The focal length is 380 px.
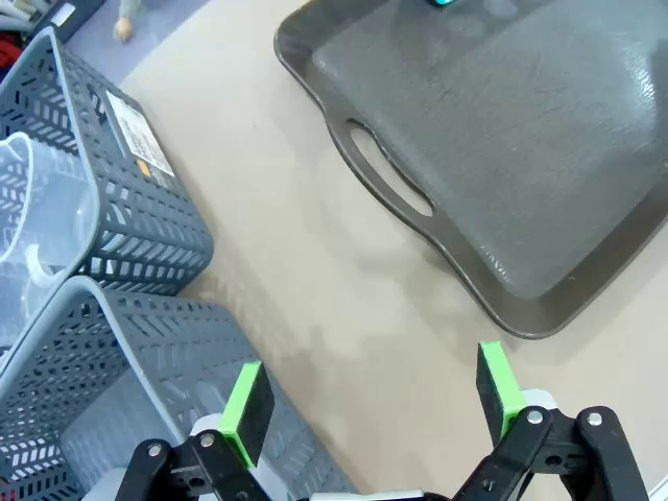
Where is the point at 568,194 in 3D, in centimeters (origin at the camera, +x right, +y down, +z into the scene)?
(15.4, -4.1, 21.8)

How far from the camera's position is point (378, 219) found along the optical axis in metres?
0.25

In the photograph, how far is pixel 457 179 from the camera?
23.7 centimetres

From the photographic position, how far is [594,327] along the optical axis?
21.0 centimetres

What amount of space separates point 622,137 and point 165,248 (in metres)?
0.32

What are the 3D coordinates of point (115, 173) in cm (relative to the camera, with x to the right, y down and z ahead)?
(-12.4, -4.7, 18.5)

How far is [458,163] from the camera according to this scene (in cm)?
23.8

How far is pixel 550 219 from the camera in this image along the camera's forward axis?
0.22m

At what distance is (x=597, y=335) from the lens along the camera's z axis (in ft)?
0.68

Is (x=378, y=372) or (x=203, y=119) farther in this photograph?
(x=203, y=119)

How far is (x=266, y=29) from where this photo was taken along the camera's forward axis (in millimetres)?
289

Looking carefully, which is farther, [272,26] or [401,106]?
[272,26]

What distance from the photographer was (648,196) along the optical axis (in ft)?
0.66

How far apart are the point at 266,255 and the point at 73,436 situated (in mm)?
294

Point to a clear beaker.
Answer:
(42, 209)

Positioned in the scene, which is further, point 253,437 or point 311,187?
point 311,187

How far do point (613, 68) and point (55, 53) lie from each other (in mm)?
412

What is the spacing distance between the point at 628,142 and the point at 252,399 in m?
0.29
